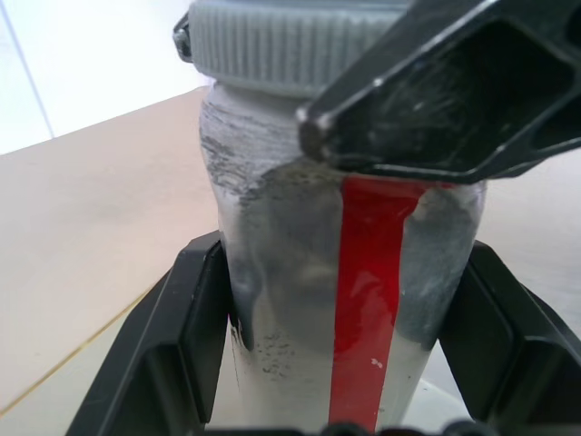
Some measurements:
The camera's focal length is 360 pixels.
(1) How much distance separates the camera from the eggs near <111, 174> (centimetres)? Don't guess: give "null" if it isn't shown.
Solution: null
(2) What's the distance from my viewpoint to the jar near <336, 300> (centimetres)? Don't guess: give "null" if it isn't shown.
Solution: 6.3 cm
